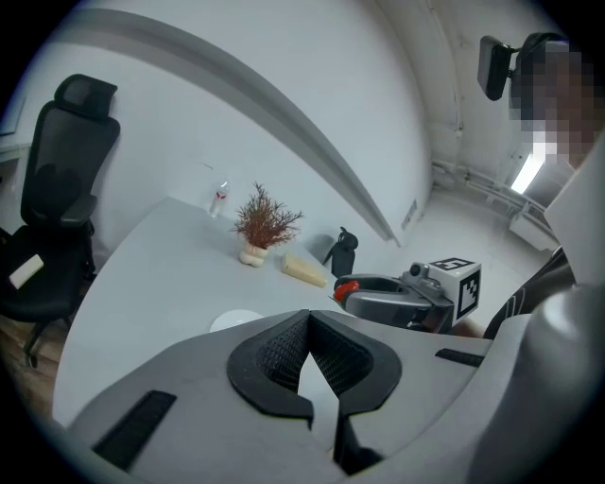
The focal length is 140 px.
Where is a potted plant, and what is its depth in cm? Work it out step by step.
Pixel: (266, 222)
Endpoints: (238, 215), (283, 243)
Size in pixels = sqrt((283 - 238)^2 + (243 - 215)^2) = 53 px
Real size: about 18.9 cm
Depth = focal length * real size / size in pixels = 140 * 18.9 / 53 = 49.9 cm
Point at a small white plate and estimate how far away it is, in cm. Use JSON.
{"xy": [238, 317], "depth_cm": 27.5}
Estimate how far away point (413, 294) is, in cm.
14.1
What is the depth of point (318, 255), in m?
1.494
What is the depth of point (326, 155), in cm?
98.8
